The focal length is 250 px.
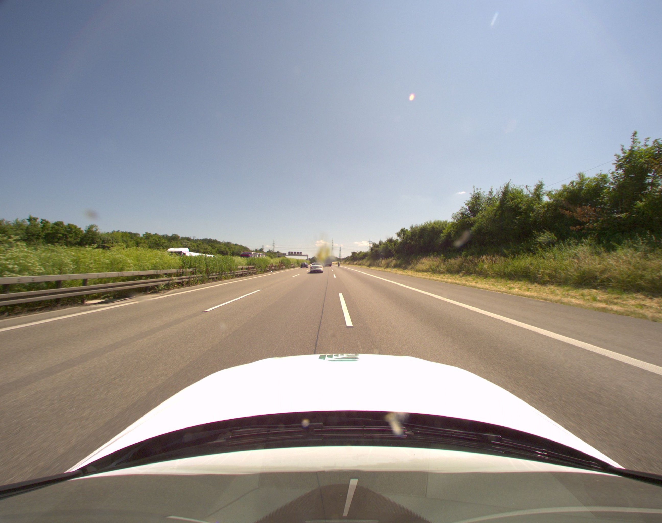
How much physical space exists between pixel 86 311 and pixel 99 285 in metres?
3.26

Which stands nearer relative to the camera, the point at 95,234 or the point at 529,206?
the point at 529,206

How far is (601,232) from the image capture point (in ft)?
46.2

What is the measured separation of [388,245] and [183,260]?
46961mm

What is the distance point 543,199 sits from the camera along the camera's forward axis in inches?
744

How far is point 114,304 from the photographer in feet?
31.5

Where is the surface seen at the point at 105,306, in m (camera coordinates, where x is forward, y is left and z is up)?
(9.12, 8.47, -1.68)

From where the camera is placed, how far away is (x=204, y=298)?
10.9 metres

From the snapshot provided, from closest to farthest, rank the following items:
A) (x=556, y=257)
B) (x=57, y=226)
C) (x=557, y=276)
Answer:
(x=557, y=276) → (x=556, y=257) → (x=57, y=226)

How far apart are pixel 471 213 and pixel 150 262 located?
1177 inches

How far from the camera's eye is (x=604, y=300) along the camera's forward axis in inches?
349

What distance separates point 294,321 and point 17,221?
41.4 m

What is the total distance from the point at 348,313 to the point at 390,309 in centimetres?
142

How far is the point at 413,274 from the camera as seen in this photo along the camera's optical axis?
87.9 ft

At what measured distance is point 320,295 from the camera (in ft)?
37.2

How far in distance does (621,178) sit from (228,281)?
26.1 meters

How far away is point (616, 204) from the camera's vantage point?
1443cm

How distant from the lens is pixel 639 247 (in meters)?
10.5

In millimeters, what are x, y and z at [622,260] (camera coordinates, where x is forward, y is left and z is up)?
(10516, -12187, -8)

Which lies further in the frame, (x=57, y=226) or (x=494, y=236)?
(x=57, y=226)

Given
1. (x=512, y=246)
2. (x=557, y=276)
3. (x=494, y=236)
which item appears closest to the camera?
(x=557, y=276)

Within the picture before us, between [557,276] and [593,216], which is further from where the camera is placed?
[593,216]

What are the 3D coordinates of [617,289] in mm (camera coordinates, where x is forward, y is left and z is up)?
(9703, -11063, -1152)
